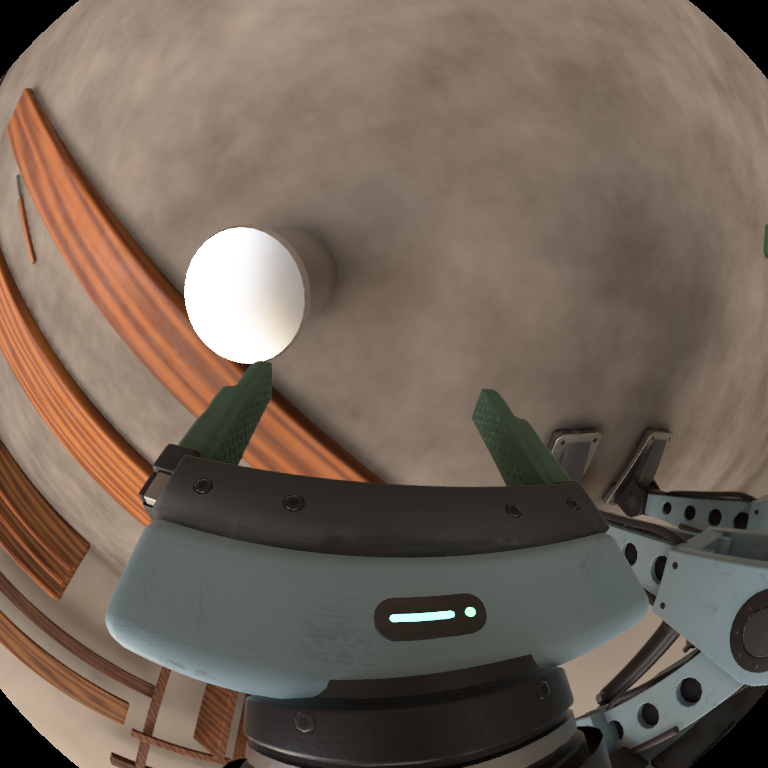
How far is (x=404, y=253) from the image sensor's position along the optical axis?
29.8 centimetres

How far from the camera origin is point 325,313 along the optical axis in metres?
0.332

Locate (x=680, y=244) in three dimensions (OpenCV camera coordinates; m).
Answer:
(0.445, -0.209, 0.245)

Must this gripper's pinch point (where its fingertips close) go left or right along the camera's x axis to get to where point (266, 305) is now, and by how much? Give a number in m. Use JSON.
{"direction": "left", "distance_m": 0.080}

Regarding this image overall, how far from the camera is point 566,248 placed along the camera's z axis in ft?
0.916

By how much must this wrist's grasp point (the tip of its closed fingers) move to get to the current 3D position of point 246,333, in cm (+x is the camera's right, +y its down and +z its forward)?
(-10.0, -4.2, 5.1)

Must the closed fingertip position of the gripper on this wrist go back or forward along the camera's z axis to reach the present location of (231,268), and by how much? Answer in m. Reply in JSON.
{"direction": "forward", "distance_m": 0.028}

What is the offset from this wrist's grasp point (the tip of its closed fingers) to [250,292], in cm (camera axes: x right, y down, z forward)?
(-9.2, -7.0, 3.7)

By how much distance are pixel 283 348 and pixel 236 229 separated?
0.311 ft

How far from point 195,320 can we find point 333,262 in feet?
0.507

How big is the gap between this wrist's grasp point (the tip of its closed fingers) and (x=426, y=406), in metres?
0.242

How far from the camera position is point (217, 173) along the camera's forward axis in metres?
0.249

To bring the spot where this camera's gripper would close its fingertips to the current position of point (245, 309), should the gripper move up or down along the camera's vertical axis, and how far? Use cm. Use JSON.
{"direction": "up", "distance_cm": 5.9}

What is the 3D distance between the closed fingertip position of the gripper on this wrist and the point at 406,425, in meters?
0.257

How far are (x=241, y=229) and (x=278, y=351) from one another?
94mm

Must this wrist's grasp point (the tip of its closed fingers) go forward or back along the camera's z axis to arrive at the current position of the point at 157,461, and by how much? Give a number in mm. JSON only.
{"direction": "back", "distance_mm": 88}

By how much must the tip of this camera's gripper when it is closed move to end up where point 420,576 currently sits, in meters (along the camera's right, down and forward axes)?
(0.010, 0.030, -0.108)

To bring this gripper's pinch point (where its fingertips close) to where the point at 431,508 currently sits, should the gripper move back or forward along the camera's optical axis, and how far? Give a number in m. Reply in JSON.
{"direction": "back", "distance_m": 0.092}

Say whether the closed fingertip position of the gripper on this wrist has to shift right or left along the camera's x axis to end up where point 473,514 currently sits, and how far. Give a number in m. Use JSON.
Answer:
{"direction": "right", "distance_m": 0.023}

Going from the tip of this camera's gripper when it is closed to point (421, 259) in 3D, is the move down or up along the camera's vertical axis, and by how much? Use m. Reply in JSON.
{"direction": "up", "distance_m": 0.139}
